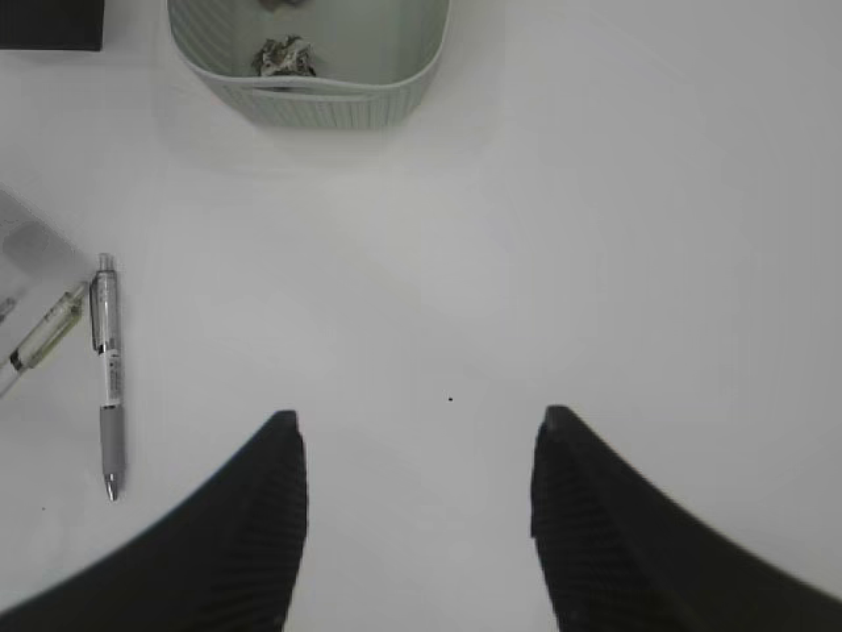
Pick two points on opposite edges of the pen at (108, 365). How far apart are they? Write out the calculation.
Physical size: about 15.1 cm
Edges: (101, 254), (117, 496)
Size in pixels = sqrt((117 - 101)^2 + (496 - 254)^2) = 243 px
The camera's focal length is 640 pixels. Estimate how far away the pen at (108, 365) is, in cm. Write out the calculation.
Depth = focal length * physical size / size in pixels = 640 * 15.1 / 243 = 39.8 cm
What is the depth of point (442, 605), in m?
0.398
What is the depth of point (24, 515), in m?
0.396
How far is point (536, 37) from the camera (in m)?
0.445
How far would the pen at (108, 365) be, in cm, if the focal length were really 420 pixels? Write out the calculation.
Depth = focal length * physical size / size in pixels = 420 * 15.1 / 243 = 26.1 cm
